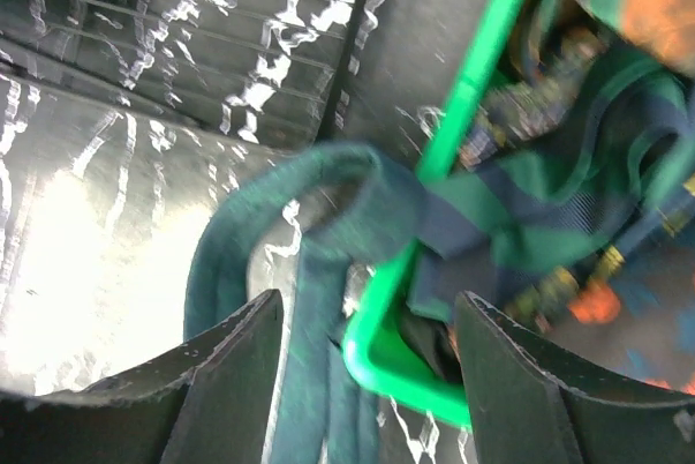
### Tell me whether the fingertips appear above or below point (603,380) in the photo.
Above

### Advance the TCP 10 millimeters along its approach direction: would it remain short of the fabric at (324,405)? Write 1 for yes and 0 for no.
1

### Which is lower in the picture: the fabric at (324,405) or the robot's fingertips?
The fabric at (324,405)

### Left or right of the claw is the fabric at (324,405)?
Left

